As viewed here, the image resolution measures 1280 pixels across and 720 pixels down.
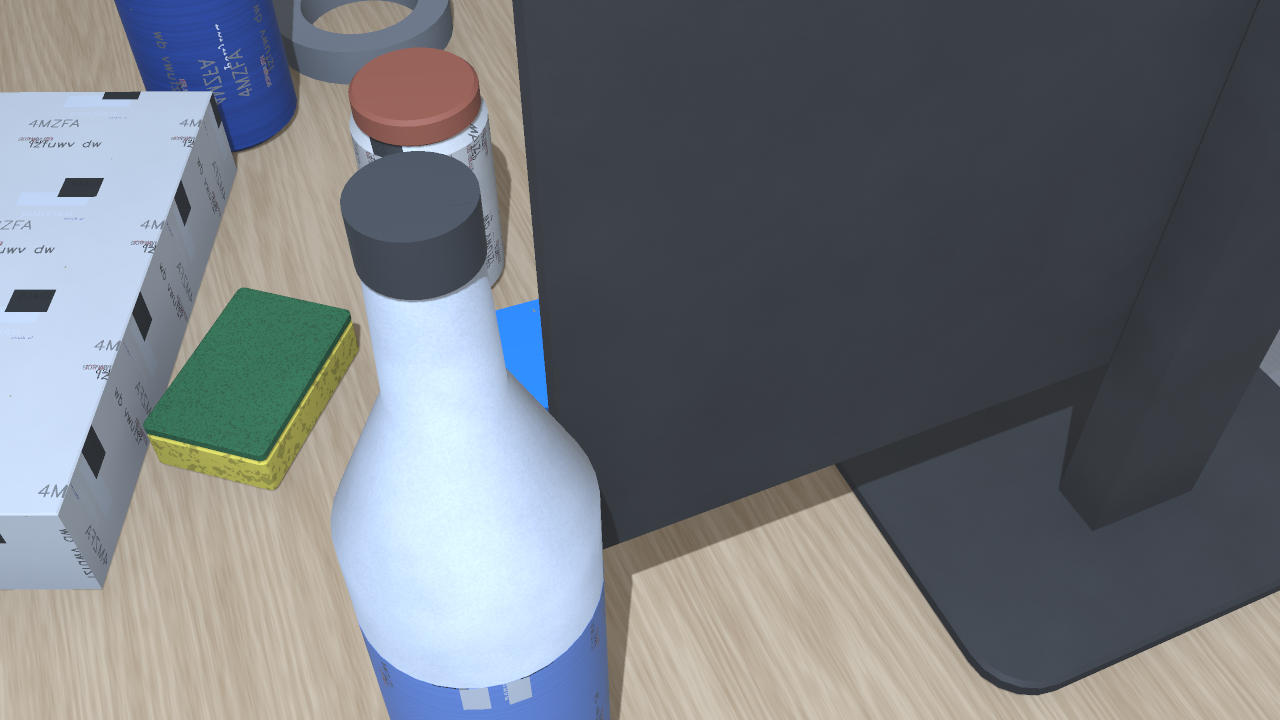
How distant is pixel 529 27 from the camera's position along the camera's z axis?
289mm

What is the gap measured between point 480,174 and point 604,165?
30.1 centimetres

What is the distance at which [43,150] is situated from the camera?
0.67 metres

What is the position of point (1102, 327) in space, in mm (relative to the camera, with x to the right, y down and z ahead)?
(180, -13, 494)

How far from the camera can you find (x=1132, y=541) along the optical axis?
1.835 feet

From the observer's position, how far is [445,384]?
29.7 cm

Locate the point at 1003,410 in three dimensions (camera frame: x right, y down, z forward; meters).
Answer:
(0.175, 0.024, 0.609)

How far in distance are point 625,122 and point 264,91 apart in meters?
0.48

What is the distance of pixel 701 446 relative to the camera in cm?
43.7

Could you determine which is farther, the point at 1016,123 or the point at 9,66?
the point at 9,66

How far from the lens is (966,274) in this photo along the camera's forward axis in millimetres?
430

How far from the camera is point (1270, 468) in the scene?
1.922ft

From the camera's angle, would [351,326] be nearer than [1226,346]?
No

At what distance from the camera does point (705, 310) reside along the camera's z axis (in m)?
0.39

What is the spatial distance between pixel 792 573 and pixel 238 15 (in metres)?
0.42

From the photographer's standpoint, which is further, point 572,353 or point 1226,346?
point 1226,346

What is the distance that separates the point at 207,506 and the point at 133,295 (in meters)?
0.11
